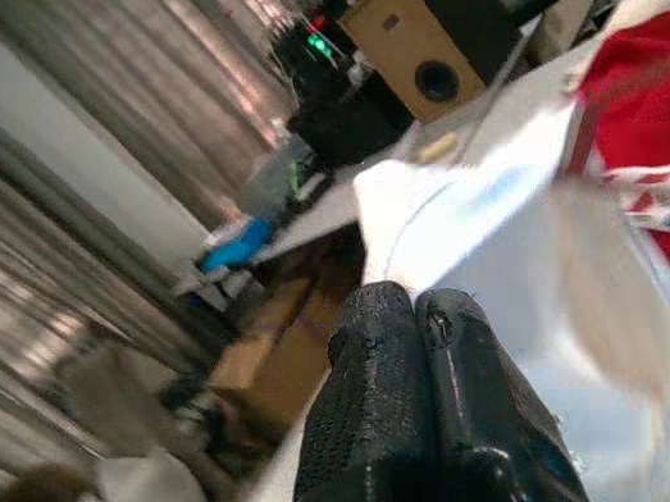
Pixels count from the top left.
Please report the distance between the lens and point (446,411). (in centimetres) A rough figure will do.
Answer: 6 centimetres
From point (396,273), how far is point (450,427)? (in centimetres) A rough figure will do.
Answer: 5 centimetres
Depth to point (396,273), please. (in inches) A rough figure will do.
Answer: 4 inches
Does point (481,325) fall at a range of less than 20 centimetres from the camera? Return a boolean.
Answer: true
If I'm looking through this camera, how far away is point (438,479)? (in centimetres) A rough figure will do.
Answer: 6 centimetres
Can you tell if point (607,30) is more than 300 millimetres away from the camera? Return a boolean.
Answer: true
